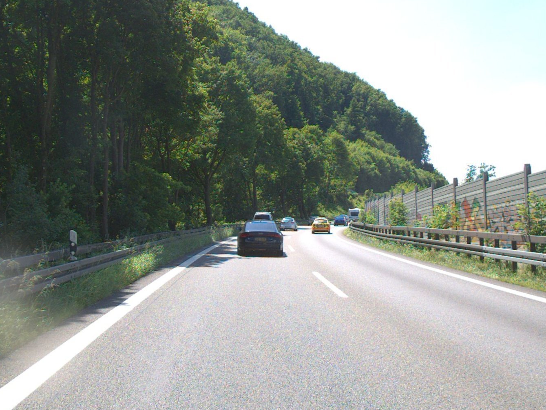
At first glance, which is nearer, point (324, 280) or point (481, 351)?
point (481, 351)

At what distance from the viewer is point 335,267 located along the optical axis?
821 inches

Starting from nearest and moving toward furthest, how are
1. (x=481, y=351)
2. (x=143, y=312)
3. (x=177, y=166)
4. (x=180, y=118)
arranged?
(x=481, y=351) < (x=143, y=312) < (x=180, y=118) < (x=177, y=166)

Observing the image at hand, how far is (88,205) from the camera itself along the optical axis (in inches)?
1016

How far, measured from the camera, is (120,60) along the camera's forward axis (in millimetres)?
25816

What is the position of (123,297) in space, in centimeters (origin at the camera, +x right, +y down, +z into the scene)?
(-283, 167, 1236)

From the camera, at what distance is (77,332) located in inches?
334

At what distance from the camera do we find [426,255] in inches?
1064

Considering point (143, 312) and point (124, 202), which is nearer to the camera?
point (143, 312)

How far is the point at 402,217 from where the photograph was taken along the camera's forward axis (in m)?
36.3

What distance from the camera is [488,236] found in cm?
2214

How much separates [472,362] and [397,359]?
2.60 ft

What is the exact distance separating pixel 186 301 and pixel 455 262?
43.7ft

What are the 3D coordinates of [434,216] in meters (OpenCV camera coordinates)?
(7.10, 0.49, 29.31)

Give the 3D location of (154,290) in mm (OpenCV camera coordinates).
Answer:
(-2450, 1680, 13561)

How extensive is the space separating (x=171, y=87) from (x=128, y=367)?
31.9 metres

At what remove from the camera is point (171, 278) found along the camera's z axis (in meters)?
16.1

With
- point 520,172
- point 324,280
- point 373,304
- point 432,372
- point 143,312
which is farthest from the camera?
point 520,172

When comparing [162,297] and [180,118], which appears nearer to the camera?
[162,297]

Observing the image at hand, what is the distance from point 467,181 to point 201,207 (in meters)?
42.9

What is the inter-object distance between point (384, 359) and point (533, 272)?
37.5ft

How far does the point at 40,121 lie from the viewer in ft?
101

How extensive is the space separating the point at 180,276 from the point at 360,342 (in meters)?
9.47
